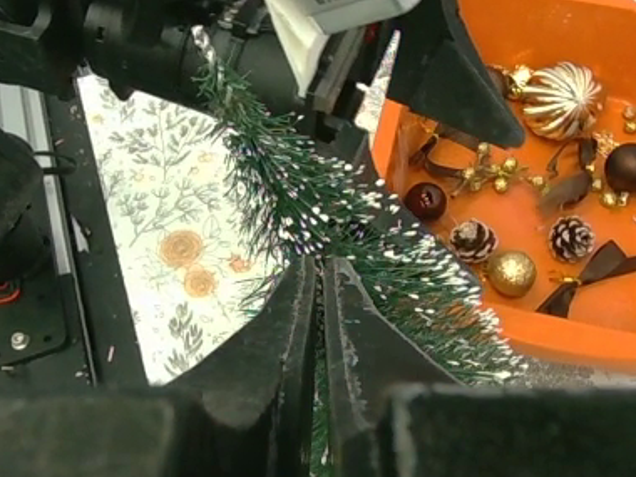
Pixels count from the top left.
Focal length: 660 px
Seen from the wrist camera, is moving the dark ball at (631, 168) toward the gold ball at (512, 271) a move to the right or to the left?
left
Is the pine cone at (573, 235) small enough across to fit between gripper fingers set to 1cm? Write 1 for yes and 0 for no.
0
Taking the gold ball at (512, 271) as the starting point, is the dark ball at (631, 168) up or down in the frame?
up
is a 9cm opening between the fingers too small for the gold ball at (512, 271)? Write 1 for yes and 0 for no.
0
